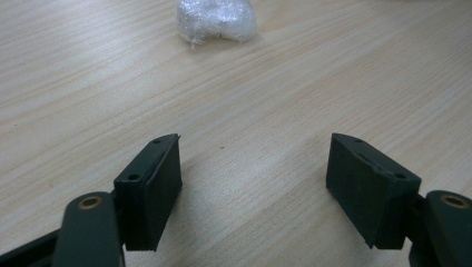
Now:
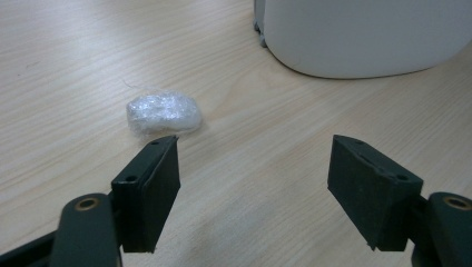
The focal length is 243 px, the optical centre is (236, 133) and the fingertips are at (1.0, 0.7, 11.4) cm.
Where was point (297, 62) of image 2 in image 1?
out of view
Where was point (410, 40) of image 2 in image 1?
out of view
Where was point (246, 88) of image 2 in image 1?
[298, 2]
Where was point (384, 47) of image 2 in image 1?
out of view
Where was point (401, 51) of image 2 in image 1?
out of view
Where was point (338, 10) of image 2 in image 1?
out of view
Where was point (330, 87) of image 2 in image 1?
[391, 4]
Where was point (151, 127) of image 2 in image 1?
[205, 29]
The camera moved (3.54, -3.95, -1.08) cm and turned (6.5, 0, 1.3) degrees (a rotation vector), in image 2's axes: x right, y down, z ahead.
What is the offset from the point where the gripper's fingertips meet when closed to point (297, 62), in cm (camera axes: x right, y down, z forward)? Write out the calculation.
In image 1: out of view, so can't triangulate
Estimated depth ≈ 20.2 cm
Right of the camera = (x − centre x) × depth / focal length = (297 − 236) × 20.2 / 243 = 5.1 cm
Down from the camera = (y − centre y) × depth / focal length = (62 − 133) × 20.2 / 243 = -5.9 cm
From the fingertips = (right, down, depth) − fingertips = (5.1, -5.9, 20.2) − (1.0, 0.7, 11.4) = (4.1, -6.6, 8.8) cm
If I closed now, would that point be between the fingertips? no
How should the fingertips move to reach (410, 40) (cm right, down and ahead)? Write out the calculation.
In image 1: out of view, so can't triangulate
Estimated depth ≈ 17.0 cm
Right of the camera ≈ 12.3 cm
Down from the camera ≈ -6.6 cm
From the fingertips = (right, down, depth) − fingertips = (12.3, -6.6, 17.0) − (1.0, 0.7, 11.4) = (11.3, -7.3, 5.6) cm
If I closed now, would that point be between the fingertips? no
